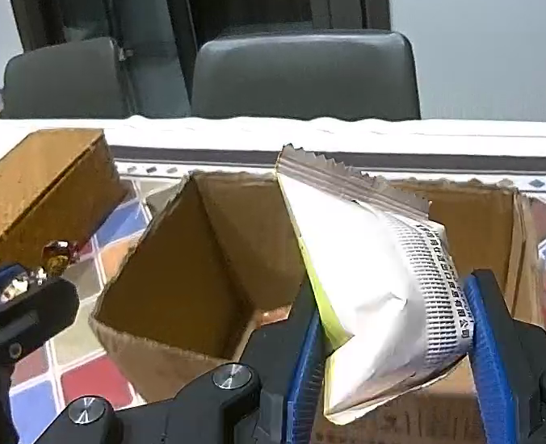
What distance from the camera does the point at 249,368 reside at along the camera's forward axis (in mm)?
85

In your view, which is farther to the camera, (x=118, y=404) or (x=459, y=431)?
(x=118, y=404)

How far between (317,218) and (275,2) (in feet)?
11.63

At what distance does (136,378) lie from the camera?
0.921ft

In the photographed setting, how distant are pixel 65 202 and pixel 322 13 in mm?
1344

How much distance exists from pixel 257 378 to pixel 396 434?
171 mm

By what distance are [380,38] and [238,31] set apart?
3046 millimetres

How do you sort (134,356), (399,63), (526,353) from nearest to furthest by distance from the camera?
(526,353)
(134,356)
(399,63)

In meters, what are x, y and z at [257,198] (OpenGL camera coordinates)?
(-0.011, 0.016, -0.351)

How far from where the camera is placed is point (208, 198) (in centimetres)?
36.7

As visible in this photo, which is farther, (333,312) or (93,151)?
(93,151)

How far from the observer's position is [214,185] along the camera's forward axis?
356mm

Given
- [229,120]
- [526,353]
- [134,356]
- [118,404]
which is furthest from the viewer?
[229,120]

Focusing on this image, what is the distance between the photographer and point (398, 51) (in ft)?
2.20

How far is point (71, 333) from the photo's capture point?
1.549 feet

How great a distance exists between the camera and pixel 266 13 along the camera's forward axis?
3.38 metres

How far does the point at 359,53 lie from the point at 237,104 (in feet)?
0.70

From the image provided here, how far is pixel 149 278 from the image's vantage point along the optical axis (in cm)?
31.6

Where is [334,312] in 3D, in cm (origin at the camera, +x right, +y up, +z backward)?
(1.2, -1.8, -9.8)

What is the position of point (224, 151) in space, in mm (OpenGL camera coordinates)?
(-69, 97, -696)

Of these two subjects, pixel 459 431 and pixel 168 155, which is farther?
pixel 168 155

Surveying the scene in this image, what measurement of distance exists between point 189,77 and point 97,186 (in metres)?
1.28

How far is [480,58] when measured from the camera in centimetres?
127.2
